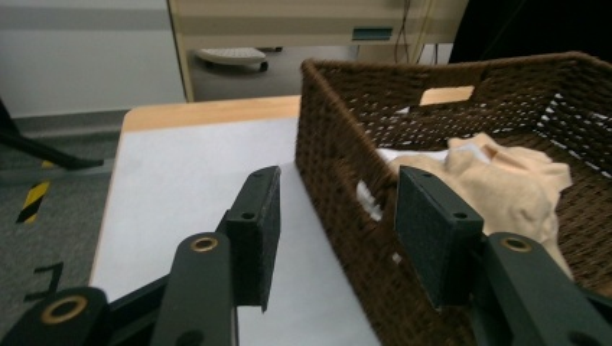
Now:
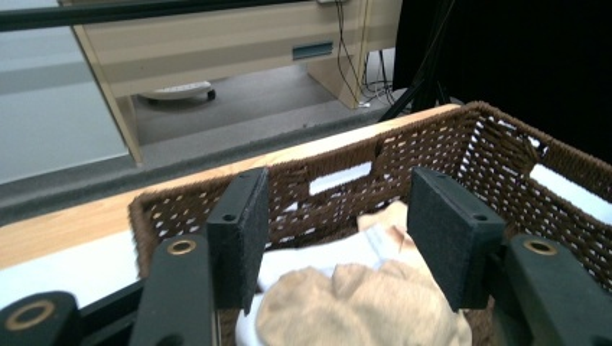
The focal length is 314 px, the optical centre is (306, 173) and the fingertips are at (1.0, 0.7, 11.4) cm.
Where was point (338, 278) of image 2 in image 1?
[452, 158]
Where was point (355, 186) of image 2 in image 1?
[456, 107]
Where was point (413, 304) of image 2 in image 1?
[517, 183]
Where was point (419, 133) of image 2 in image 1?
[519, 69]
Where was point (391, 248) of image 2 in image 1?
[484, 159]
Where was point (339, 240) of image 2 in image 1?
[434, 151]
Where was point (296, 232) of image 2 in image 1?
[396, 140]
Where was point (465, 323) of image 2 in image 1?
[554, 216]
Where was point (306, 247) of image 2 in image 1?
[406, 150]
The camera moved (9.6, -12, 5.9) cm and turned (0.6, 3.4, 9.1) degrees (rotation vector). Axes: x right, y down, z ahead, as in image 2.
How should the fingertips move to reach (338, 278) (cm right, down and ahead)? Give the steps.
In image 1: (452, 158)
Lens distortion: small
With the camera's turn undone = (452, 158) rotated by (-0.6, -3.4, -9.1) degrees = (426, 141)
Parallax in y = 141 - 278 = -137 px
Pixels from centre = 141 - 173 = -32 px
Depth = (focal length * move down - pixels from centre * move ahead) / parallax = (314 * (-12) - (-32) * 5.9) / (-137) = (-3768 - (-188.8)) / (-137) = -3579.2 / (-137) = 26.1 cm
Right of the camera = (x - centre x) * depth / focal length = (338 - 306) * 26.1 / 314 = 2.7 cm
Down from the camera = (y - centre y) * depth / focal length = (278 - 173) * 26.1 / 314 = 8.7 cm
Offset = (right, down, depth) - fingertips = (2.7, 8.7, 26.1) - (1.0, 0.7, 11.4) = (1.7, 8.0, 14.7) cm
Between the fingers? no
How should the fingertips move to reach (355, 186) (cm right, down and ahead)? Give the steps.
In image 1: (456, 107)
Lens distortion: small
With the camera's turn undone = (456, 107) rotated by (-0.6, -3.4, -9.1) degrees = (422, 91)
Parallax in y = 91 - 186 = -95 px
Pixels from centre = 91 - 173 = -82 px
Depth = (focal length * move down - pixels from centre * move ahead) / parallax = (314 * (-12) - (-82) * 5.9) / (-95) = (-3768 - (-483.8)) / (-95) = -3284.2 / (-95) = 34.6 cm
Right of the camera = (x - centre x) * depth / focal length = (355 - 306) * 34.6 / 314 = 5.4 cm
Down from the camera = (y - centre y) * depth / focal length = (186 - 173) * 34.6 / 314 = 1.4 cm
Offset = (right, down, depth) - fingertips = (5.4, 1.4, 34.6) - (1.0, 0.7, 11.4) = (4.4, 0.7, 23.2) cm
Between the fingers? no
